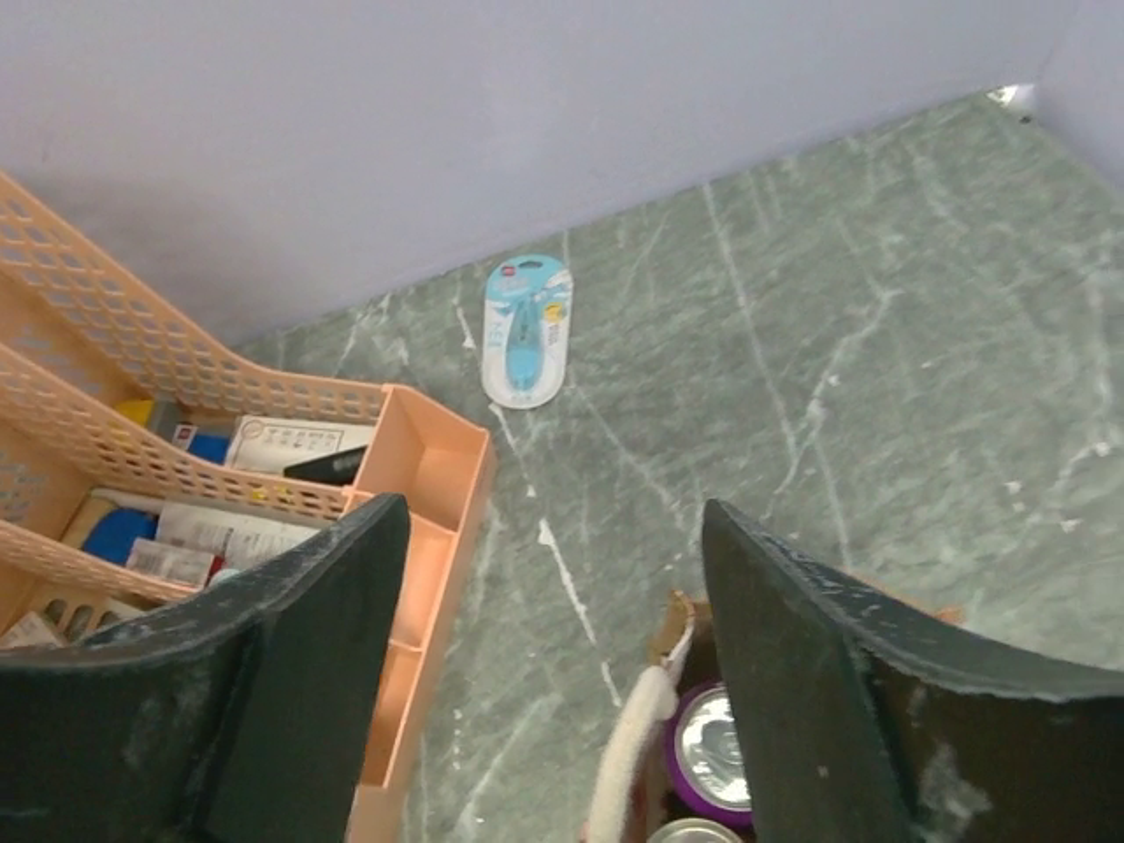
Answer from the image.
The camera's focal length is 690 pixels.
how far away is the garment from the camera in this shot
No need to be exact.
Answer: not found
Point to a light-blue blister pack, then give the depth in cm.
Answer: (525, 331), 60 cm
